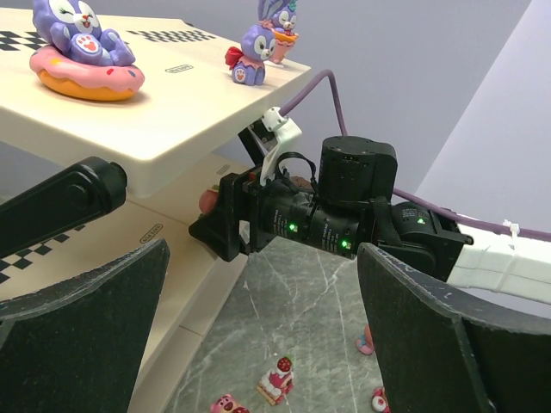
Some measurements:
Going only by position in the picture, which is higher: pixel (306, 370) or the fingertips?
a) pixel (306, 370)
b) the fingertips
b
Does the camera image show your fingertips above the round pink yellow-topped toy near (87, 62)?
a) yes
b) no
b
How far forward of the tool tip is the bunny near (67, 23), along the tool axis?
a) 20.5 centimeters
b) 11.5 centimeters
b
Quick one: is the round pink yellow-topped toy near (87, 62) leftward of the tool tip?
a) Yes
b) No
a
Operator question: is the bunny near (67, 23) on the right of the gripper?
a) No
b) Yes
a
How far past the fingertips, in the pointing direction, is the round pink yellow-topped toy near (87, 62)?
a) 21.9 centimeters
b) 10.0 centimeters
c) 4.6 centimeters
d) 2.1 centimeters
b
